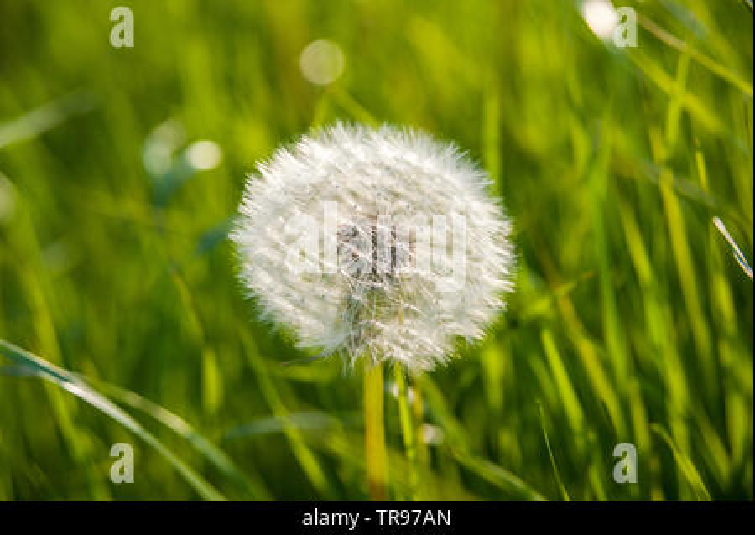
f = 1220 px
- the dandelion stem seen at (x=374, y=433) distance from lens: 8.0 in
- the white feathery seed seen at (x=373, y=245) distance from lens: 7.7 in
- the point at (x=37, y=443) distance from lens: 10.3 in
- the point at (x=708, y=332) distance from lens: 9.7 in
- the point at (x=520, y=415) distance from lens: 9.7 in
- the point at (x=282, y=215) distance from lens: 8.0 in
